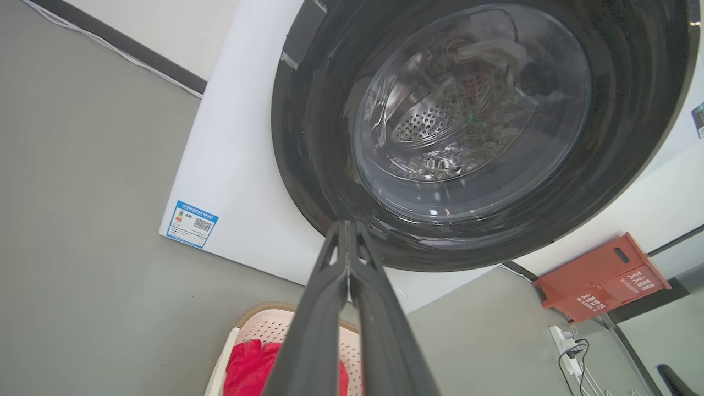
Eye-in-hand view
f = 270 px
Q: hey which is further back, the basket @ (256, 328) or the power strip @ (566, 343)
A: power strip
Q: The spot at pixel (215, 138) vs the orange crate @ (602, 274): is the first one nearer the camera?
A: yes
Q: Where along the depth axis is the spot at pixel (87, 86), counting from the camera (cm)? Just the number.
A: 63.2
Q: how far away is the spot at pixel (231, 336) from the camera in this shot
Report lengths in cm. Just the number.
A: 33.1
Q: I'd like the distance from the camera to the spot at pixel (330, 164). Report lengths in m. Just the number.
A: 0.354
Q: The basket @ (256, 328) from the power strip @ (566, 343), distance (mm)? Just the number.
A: 1197
